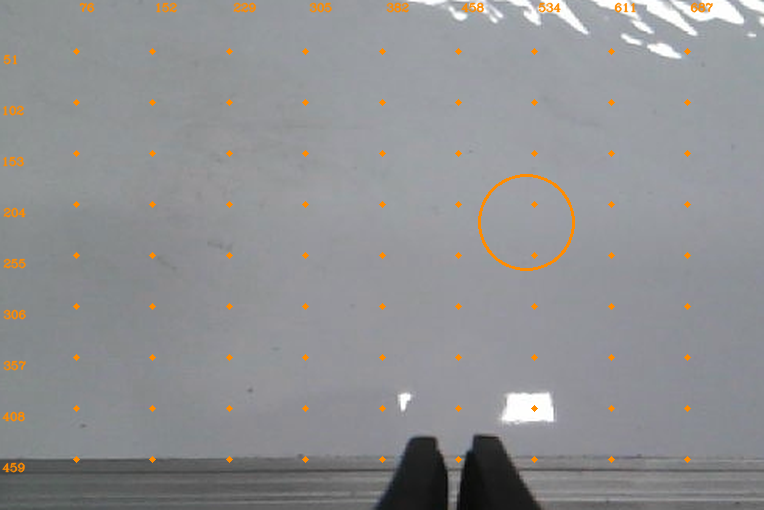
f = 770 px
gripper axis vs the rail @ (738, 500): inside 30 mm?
No.
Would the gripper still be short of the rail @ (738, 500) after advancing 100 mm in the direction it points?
No.
